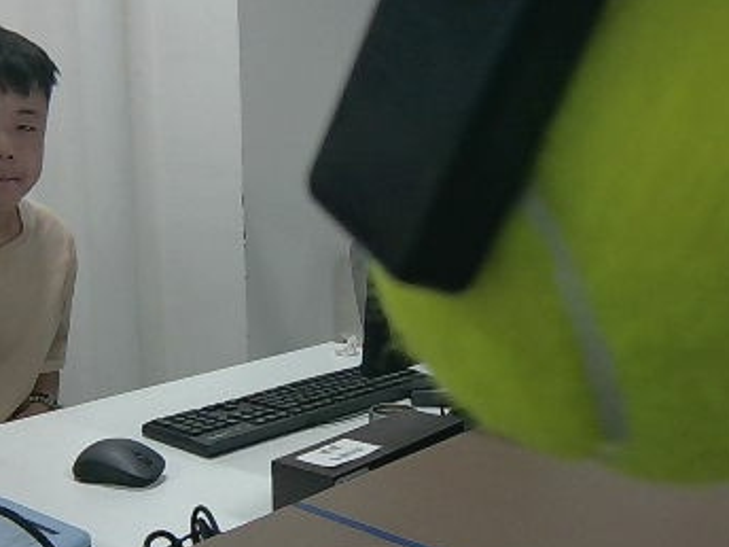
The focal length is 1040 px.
What's the distance from my viewpoint to pixel x=549, y=509?
789 millimetres
Say which is more distant from the camera: pixel x=439, y=75 or pixel x=24, y=492.
pixel x=24, y=492
How far off is pixel x=439, y=75 from pixel x=34, y=501?
1166 millimetres
What distance separates pixel x=34, y=501 from the camera?
1207 millimetres
Report the point-to-point distance between pixel x=638, y=246 and pixel x=24, y=492.
1204 millimetres
Pixel x=638, y=246 or pixel x=492, y=535: which one is farther away from the camera?
pixel x=492, y=535
What is the depth value of pixel x=219, y=520?
1116 millimetres
In three-dimensional space, how far apart are pixel x=219, y=520 and pixel x=492, y=535?
453 millimetres
